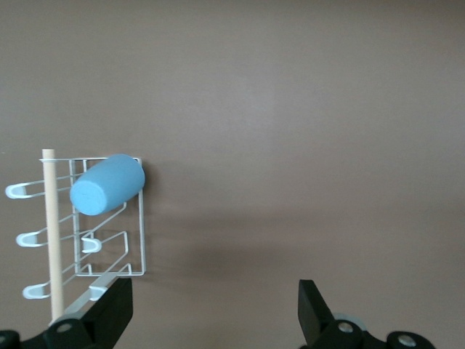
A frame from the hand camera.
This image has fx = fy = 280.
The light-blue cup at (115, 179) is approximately 69 mm in width.
